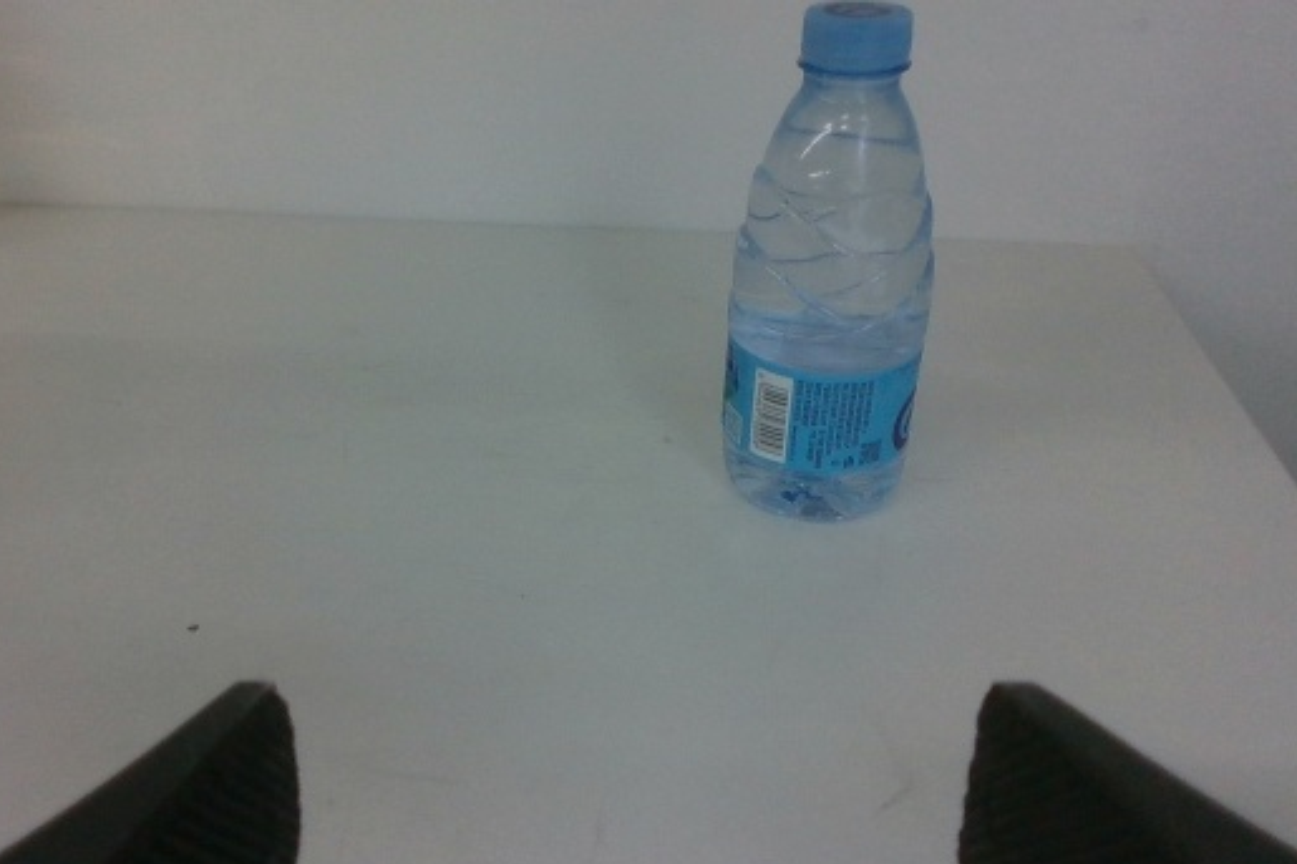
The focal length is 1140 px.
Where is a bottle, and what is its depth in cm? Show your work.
Pixel: (832, 250)
Endpoints: (735, 248), (933, 271)
Span in the image = √((933 − 735)² + (271 − 248)²) = 199 px
Physical span ≈ 5.9 cm
Distance = focal length × physical span / span in the image = 1140 × 5.9 / 199 = 33.8 cm
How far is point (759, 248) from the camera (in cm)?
34.6
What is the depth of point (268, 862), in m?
0.109
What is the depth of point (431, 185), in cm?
63.9
